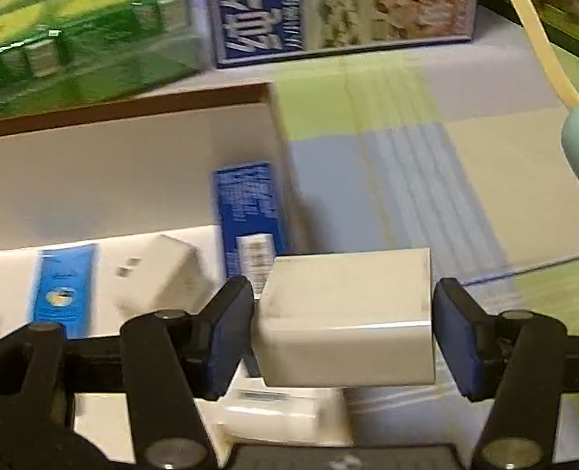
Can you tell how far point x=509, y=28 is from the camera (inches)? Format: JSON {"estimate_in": 23.9}
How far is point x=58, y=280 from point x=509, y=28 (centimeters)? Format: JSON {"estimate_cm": 55.1}
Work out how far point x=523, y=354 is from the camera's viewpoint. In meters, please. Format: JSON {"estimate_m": 0.088}
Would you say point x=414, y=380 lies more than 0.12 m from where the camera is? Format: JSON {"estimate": true}
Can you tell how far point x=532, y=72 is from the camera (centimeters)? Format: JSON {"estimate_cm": 54.1}
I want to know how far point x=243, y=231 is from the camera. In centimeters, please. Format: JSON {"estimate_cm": 33.3}
